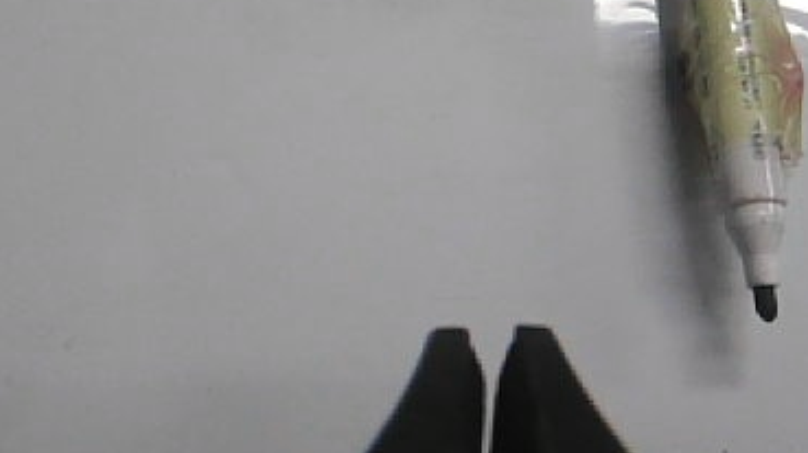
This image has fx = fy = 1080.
1. The gripper tips — how far from the whiteboard @ [180, 12]?
About 19.4 centimeters.
2. How far is the marker @ [736, 51] from me, looking through this camera?
25.3 centimeters, roughly.
3. Looking down from my wrist, is the marker @ [736, 51] off to my left? Reply YES or NO.
NO
